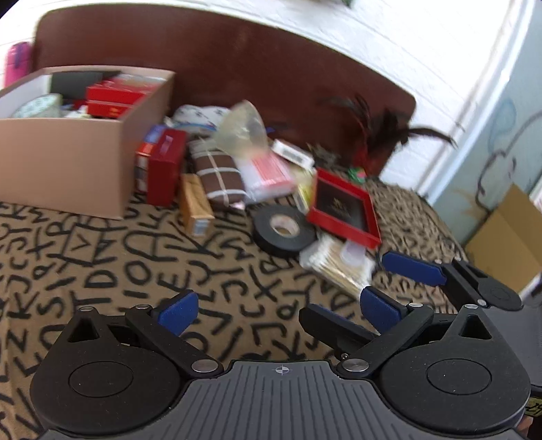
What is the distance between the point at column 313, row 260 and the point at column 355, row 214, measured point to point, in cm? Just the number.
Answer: 13.2
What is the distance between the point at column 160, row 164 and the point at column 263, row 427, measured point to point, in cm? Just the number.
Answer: 27.6
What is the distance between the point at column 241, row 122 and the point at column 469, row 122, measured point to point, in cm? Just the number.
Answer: 68.6
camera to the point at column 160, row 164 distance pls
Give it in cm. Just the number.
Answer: 26.4
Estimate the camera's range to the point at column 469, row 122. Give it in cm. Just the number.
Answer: 55.6
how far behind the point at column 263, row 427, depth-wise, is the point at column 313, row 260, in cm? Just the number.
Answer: 24.5
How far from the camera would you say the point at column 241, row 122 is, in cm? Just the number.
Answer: 33.1
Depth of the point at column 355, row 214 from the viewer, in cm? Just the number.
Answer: 37.3
